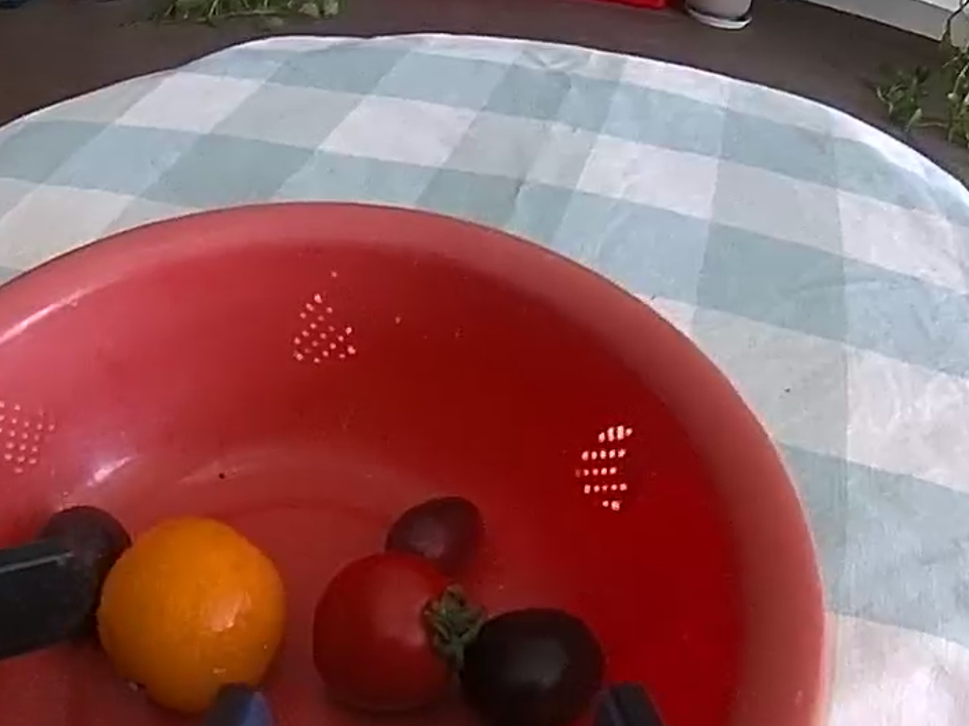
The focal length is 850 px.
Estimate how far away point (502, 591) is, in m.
0.191
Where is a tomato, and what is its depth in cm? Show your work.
Pixel: (390, 625)
Edge pixels: (353, 706), (423, 559)
Apparent size = √((423 - 353)² + (706 - 559)²) = 163 px
Actual size ≈ 3.3 cm
Depth = focal length × actual size / apparent size = 850 × 3.3 / 163 = 17.2 cm
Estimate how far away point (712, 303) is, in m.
0.263
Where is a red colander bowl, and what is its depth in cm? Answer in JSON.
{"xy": [297, 375], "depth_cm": 21.3}
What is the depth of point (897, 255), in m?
0.284
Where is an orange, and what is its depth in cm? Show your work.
Pixel: (190, 618)
Edge pixels: (122, 556), (265, 673)
Apparent size = √((265 - 122)² + (673 - 556)²) = 185 px
Actual size ≈ 3.7 cm
Depth = focal length × actual size / apparent size = 850 × 3.7 / 185 = 17.0 cm
